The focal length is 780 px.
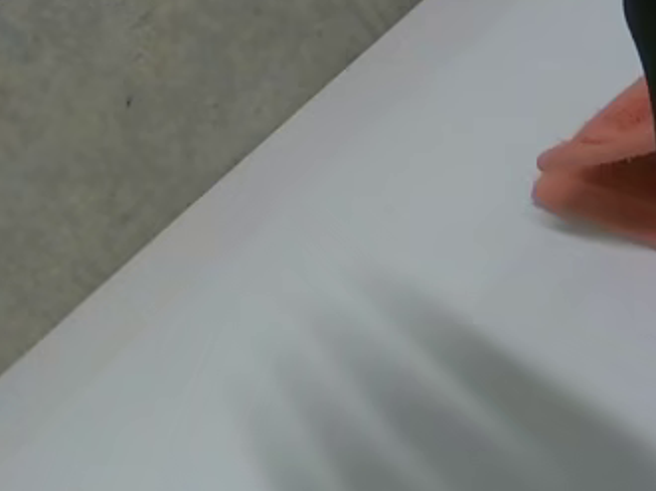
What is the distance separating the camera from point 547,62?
0.43m

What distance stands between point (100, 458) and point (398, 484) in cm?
20.5

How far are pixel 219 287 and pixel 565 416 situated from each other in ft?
0.92

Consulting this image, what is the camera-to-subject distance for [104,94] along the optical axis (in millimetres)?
613

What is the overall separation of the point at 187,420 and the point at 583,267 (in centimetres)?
19.9

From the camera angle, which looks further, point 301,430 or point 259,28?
point 259,28

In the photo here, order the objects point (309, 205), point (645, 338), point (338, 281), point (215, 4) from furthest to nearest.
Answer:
point (215, 4), point (309, 205), point (338, 281), point (645, 338)

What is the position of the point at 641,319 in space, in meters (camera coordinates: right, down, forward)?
(0.094, 0.022, 0.244)

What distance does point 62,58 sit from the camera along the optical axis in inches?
23.41

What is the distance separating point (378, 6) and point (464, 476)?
51.1cm

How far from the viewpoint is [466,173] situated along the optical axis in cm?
38.8

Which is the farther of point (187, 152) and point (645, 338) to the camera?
point (187, 152)

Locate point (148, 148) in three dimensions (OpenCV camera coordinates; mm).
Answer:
(-149, -81, 636)

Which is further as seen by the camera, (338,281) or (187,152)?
(187,152)

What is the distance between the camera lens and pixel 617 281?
264 mm

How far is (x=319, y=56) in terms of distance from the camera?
665 millimetres

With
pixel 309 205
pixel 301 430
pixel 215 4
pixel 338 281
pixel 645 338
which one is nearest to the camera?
pixel 645 338

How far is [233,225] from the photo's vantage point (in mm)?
548

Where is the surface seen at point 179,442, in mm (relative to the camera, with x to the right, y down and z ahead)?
(-69, 90, 365)

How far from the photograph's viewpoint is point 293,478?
29.4cm

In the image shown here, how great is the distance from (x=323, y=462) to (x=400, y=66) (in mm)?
366

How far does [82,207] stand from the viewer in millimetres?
631

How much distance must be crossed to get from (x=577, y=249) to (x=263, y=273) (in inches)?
8.18
